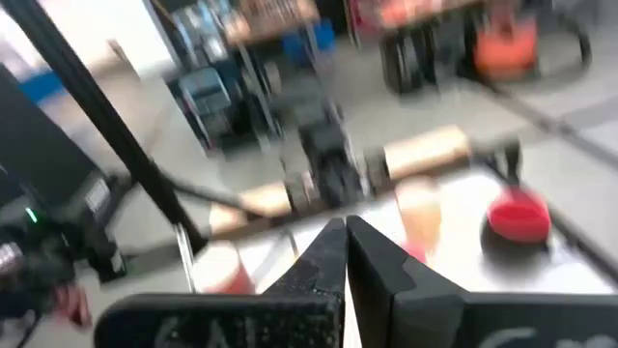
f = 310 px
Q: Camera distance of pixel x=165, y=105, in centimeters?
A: That's 390.2 centimeters.
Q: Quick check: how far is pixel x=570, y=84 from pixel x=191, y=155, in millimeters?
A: Around 3070 millimeters, point to point.
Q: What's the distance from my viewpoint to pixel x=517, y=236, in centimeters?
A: Around 47.5 centimeters.
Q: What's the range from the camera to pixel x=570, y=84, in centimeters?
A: The depth is 222.0 centimeters.
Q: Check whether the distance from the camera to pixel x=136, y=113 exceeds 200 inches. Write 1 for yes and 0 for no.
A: 0
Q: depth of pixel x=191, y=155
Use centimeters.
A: The camera is 289.1 centimeters from pixel x=191, y=155.
